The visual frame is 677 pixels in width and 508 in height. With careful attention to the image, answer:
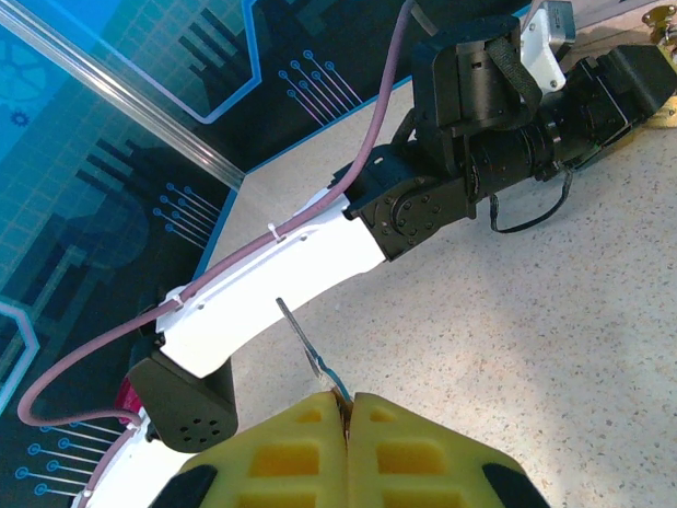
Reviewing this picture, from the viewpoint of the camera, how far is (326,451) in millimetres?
68

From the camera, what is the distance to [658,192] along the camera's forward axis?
1.122 feet

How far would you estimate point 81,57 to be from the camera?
889 millimetres

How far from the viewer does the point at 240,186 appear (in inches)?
43.77

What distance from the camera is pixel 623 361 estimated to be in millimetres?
298

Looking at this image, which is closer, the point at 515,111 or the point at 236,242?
the point at 515,111

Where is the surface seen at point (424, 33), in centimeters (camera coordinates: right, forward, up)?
(14.0, 69.5, 35.8)

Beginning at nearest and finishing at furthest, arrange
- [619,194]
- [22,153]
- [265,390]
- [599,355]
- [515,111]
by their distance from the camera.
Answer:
[515,111] < [599,355] < [619,194] < [265,390] < [22,153]

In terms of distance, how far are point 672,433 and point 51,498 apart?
2.894ft

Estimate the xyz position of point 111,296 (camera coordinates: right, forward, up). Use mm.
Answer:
(-456, 854, -84)

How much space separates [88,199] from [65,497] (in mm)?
547

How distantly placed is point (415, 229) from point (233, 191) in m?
0.88

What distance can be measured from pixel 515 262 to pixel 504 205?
0.243 ft

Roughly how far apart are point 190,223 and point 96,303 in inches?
10.92

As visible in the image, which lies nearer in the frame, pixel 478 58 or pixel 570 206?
pixel 478 58

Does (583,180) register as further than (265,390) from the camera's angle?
No

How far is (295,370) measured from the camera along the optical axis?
21.48 inches

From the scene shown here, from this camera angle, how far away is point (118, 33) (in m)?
0.84

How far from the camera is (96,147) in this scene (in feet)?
2.94

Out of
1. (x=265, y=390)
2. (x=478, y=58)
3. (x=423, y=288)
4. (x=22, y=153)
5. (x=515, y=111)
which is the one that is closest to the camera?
(x=478, y=58)

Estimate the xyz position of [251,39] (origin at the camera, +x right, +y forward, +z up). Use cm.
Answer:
(-16.0, 78.4, 39.1)

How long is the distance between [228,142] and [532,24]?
2.666 ft

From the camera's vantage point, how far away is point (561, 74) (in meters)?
0.33
